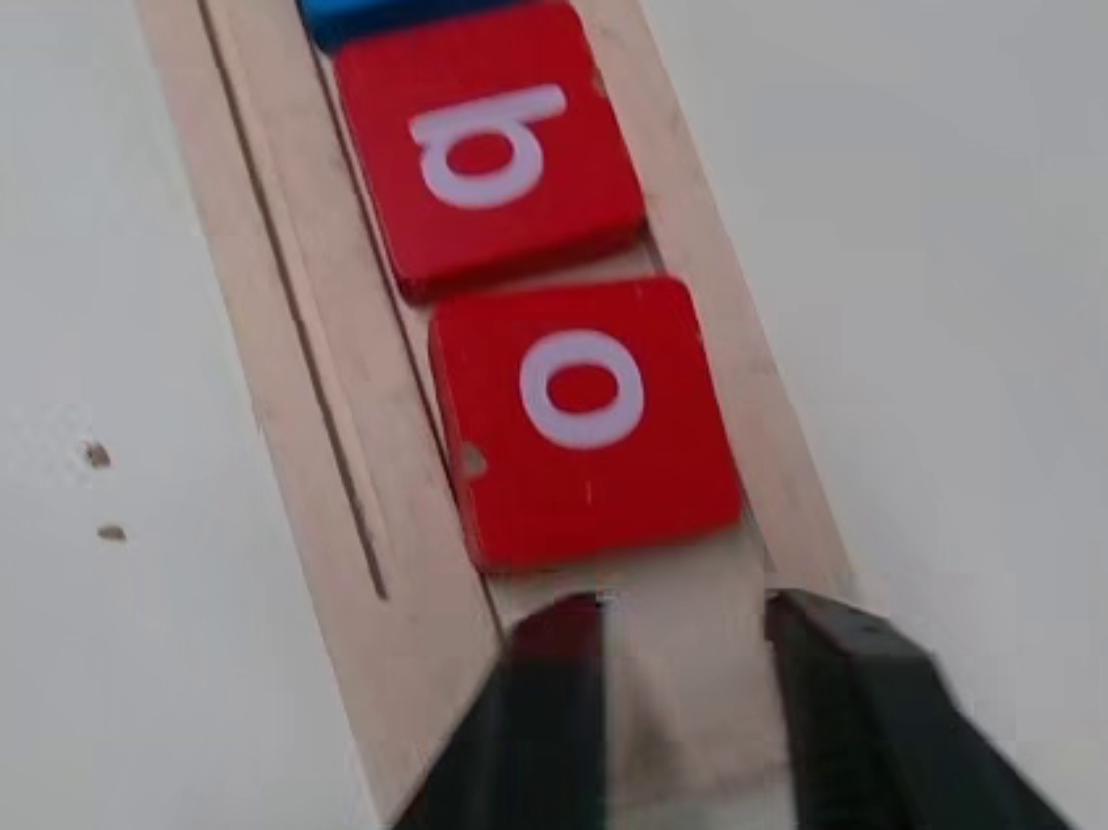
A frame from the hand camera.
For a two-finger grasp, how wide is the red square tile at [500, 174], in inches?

It's about 1.3 in across.

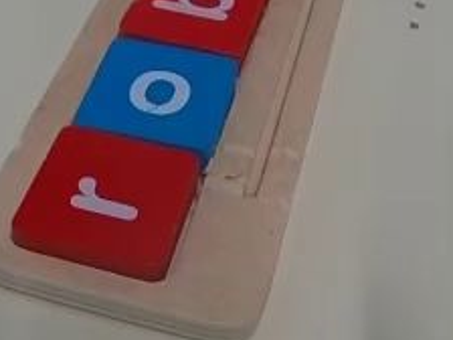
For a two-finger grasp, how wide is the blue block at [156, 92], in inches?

It's about 1.3 in across.

